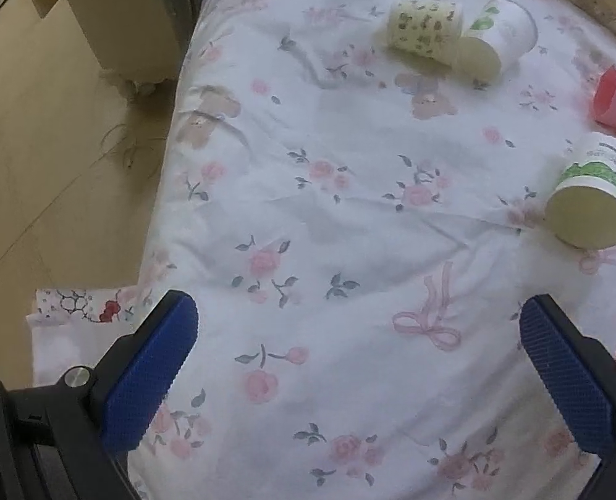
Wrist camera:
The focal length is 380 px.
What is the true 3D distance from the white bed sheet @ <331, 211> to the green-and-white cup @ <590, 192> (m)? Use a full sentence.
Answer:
The actual distance between the white bed sheet @ <331, 211> and the green-and-white cup @ <590, 192> is close to 0.191 m.
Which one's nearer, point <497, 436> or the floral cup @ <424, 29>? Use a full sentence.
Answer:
The nearer to the camera, of point <497, 436> and the floral cup @ <424, 29>, is point <497, 436>.
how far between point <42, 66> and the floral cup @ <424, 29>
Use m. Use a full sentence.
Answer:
Measured point to point, point <42, 66> and the floral cup @ <424, 29> are 1.460 m apart.
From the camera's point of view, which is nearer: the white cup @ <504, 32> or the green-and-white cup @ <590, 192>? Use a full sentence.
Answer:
In this photo, of the white cup @ <504, 32> and the green-and-white cup @ <590, 192>, the one closer to the camera is the green-and-white cup.
